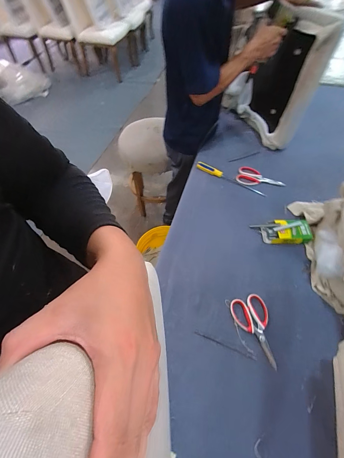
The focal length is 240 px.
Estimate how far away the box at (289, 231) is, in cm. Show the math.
Edges: (260, 232), (311, 231)
True size parallel to the image plane: about 17.5 cm
Apparent size = sqrt((311 - 260)^2 + (232 - 231)^2) = 51 px
Distance from the camera = focal length * true size / apparent size = 240 * 17.5 / 51 = 82.4 cm
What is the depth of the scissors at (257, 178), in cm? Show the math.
Edges: (238, 170), (284, 186)
True size parallel to the image plane: about 20.4 cm
Apparent size = sqrt((284 - 238)^2 + (186 - 170)^2) = 49 px
Distance from the camera = focal length * true size / apparent size = 240 * 20.4 / 49 = 99.9 cm
